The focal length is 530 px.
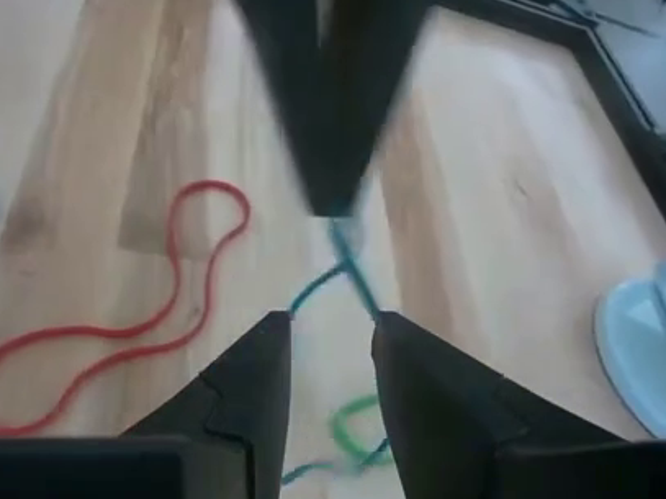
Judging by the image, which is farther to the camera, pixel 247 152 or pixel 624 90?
pixel 624 90

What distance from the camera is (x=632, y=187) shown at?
1.328ft

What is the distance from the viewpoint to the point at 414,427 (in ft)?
0.278

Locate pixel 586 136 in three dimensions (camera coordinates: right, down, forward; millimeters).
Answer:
(192, -86, 423)

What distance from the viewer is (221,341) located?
21.0 centimetres

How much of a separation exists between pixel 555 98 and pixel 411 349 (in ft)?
1.347

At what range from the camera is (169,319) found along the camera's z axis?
0.206 metres

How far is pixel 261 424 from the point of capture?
0.064m

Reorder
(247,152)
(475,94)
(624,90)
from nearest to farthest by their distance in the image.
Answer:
(247,152) → (475,94) → (624,90)

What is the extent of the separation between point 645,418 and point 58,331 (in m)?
0.270

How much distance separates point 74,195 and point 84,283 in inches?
1.73

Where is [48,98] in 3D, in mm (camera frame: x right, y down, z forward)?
(-137, -72, 242)

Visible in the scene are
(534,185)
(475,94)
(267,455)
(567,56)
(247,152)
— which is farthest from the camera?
(567,56)

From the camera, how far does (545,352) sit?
0.277 metres

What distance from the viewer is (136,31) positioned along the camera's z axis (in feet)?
0.962

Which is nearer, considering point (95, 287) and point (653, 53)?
point (95, 287)

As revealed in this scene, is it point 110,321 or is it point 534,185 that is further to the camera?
point 534,185

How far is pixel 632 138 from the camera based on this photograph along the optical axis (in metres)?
0.432

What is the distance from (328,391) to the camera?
0.711 feet

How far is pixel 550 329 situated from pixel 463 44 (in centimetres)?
25.3

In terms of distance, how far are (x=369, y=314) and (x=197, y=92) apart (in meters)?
0.151

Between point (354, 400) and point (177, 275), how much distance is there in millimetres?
89

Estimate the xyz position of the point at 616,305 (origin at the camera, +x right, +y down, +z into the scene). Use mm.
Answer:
(154, 30, 306)
